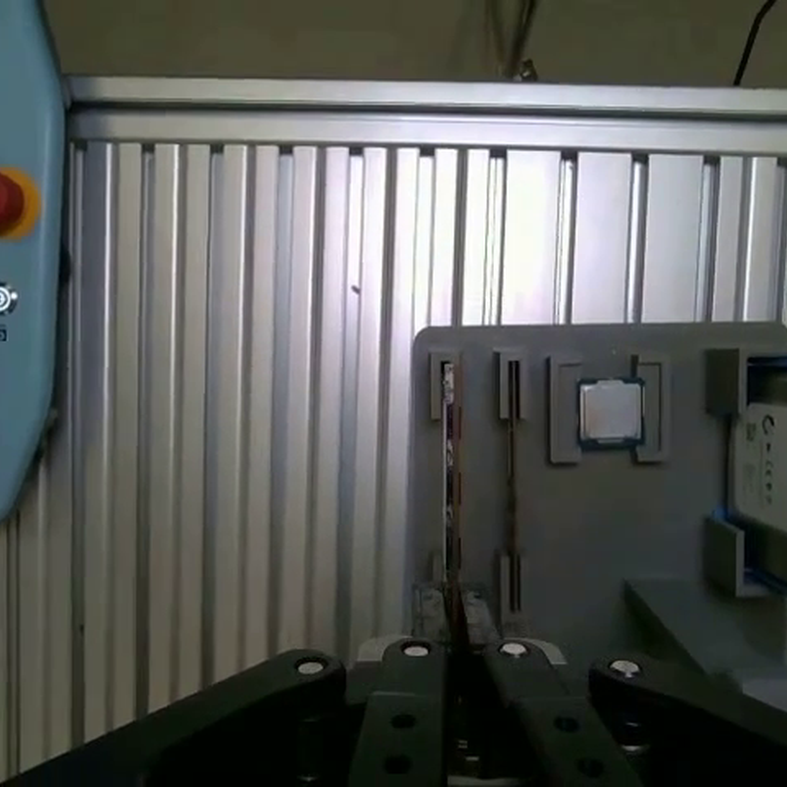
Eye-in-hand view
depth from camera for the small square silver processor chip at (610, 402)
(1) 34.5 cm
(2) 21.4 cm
(1) 34.5 cm
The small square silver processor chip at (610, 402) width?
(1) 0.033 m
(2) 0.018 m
(1) 0.033 m
